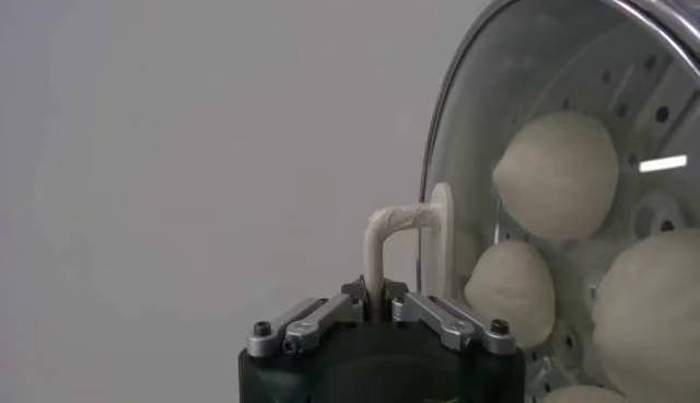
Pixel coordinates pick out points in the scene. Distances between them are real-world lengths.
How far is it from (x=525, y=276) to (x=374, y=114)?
35.0cm

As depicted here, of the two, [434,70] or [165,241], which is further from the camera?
[434,70]

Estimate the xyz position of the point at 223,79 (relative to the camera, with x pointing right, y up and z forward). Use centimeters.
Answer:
(-18.6, 17.8, 51.8)

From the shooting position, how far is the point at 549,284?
0.807ft

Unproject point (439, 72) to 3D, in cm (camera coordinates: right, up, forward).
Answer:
(13.2, 19.6, 54.2)

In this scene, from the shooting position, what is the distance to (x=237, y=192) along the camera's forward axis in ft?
1.64

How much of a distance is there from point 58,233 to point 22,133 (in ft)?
0.47

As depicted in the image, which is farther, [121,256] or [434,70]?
[434,70]

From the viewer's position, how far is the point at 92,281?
0.47 meters

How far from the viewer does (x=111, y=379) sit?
45.3cm

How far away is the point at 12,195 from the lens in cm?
47.0

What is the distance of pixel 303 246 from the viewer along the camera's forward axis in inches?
19.68

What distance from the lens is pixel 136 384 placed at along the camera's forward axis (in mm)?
455

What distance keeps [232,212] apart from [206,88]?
0.18m

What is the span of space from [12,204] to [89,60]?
0.709ft

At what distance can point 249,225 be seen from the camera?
0.50 metres

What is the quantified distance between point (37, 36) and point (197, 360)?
0.49m

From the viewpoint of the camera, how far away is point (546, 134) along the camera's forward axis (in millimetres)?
221

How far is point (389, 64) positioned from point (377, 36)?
0.05m

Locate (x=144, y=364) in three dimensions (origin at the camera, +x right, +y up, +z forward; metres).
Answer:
(-0.266, -0.206, 0.457)
